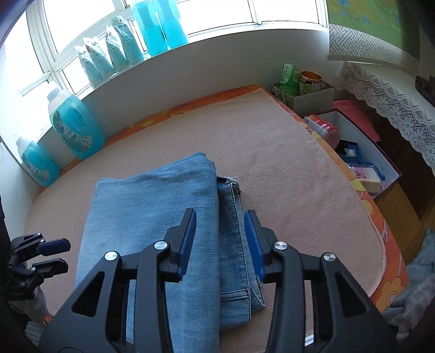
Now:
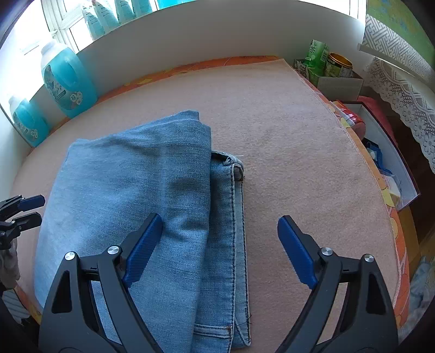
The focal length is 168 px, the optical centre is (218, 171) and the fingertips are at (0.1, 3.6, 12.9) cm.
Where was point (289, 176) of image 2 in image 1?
[272, 185]
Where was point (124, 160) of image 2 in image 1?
[158, 189]
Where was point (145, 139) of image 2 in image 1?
[171, 172]
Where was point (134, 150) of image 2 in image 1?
[163, 181]
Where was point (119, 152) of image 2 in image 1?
[151, 185]
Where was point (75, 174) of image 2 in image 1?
[111, 205]
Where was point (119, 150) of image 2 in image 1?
[150, 183]
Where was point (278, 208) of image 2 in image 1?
[267, 208]
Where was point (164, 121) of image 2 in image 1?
[184, 160]
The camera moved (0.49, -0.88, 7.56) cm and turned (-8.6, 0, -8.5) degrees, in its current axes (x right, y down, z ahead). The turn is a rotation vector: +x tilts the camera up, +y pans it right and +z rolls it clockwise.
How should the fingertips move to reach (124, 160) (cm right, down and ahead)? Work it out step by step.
Same point in image 1: (158, 189)
Lens distortion: too large to triangulate
Estimated depth ≈ 13.8 cm
Right of the camera ≈ -8.6 cm
Down from the camera ≈ -1.1 cm
Offset = (right, down, depth) - fingertips = (-8.6, -1.1, 13.8) - (0.1, 3.6, 12.9) = (-8.7, -4.7, 0.9) cm
Between the fingers? no
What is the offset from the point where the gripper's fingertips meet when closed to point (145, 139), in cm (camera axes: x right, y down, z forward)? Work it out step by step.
Same point in image 1: (171, 172)
Lens distortion: too large to triangulate
Estimated depth ≈ 13.5 cm
Right of the camera ≈ -6.3 cm
Down from the camera ≈ -2.8 cm
Offset = (right, down, depth) - fingertips = (-6.3, -2.8, 13.5) - (0.1, 3.6, 12.9) = (-6.4, -6.4, 0.6) cm
Between the fingers? no
